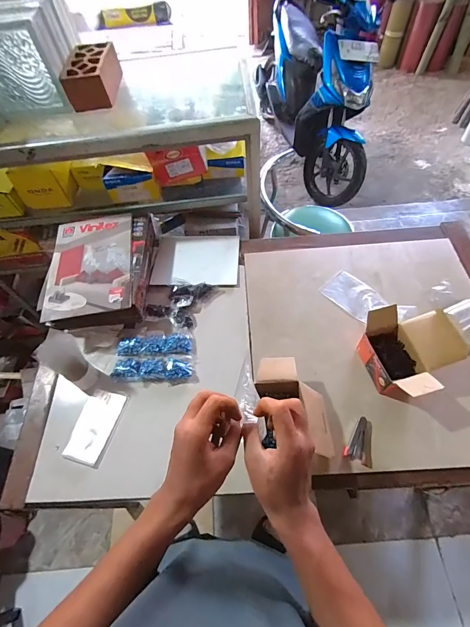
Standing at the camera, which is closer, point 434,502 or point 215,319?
point 215,319

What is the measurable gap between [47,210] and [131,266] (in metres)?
0.47

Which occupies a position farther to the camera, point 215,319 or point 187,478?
point 215,319

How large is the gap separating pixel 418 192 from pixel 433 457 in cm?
232.8

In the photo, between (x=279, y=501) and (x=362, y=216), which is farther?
(x=362, y=216)

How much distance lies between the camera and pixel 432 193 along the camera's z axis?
94.70 inches

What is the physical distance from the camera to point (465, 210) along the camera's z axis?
80.53 inches

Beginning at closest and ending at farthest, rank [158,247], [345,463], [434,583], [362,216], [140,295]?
[345,463], [140,295], [158,247], [434,583], [362,216]

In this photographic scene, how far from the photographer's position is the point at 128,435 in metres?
0.73

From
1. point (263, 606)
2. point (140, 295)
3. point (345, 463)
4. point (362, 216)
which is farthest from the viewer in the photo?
point (362, 216)

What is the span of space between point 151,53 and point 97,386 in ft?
6.37

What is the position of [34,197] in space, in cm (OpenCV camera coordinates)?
(-62.6, -36.2, 101.4)

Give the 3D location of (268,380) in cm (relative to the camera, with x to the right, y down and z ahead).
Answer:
(6.8, 13.5, 65.9)

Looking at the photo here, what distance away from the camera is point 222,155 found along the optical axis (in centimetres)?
99.9

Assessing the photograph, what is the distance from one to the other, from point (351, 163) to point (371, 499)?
2040 mm

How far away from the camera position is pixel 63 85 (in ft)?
2.66

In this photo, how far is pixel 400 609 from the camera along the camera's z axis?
117.8 centimetres

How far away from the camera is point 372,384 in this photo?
2.449 feet

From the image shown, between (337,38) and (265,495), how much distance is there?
2.44m

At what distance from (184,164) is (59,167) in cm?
38.4

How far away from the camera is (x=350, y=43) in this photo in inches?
73.64

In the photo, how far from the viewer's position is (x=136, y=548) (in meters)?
0.35

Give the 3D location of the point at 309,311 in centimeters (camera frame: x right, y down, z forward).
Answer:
(20.1, -0.5, 87.2)
